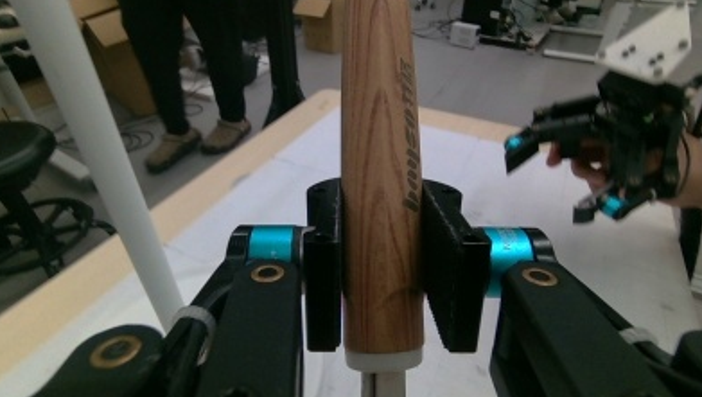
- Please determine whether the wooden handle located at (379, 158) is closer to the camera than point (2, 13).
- Yes
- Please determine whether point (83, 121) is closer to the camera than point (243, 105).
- Yes
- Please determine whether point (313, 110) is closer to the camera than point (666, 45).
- No
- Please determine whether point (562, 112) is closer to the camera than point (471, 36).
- Yes
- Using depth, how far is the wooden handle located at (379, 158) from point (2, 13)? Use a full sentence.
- Taking depth into account, the wooden handle located at (379, 158) and point (2, 13) are 1769 mm apart.
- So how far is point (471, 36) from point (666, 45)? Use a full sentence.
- The distance of point (471, 36) from point (666, 45) is about 3085 mm.
